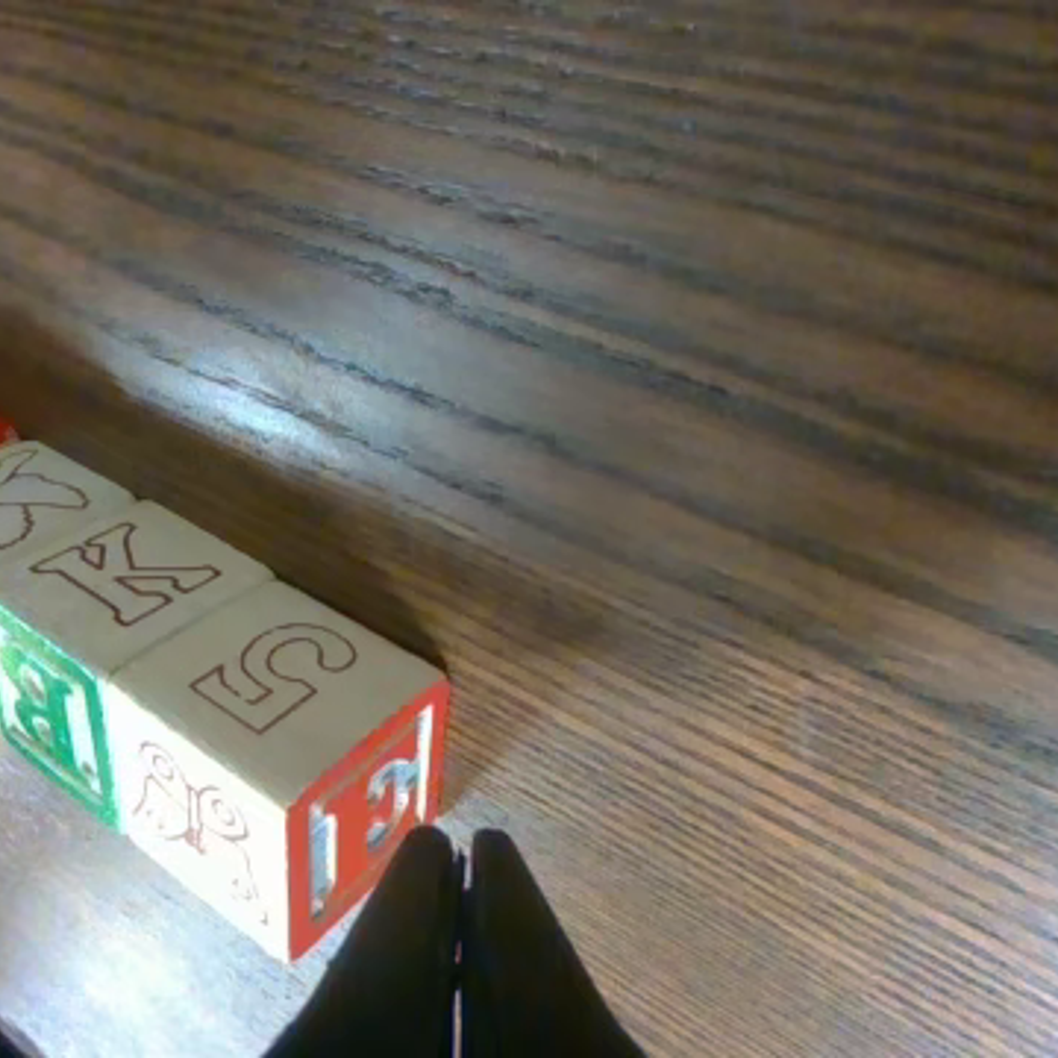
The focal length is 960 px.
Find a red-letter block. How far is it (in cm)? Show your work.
Location: (274, 718)
Edge pixels: (168, 869), (366, 632)
Span in the image = √((366 − 168)² + (869 − 632)²) = 309 px
True span ≈ 3.9 cm
Depth = focal length × true span / span in the image = 960 × 3.9 / 309 = 12.1 cm
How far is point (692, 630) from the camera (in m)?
0.10
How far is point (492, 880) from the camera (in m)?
0.08
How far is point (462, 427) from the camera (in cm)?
10.6
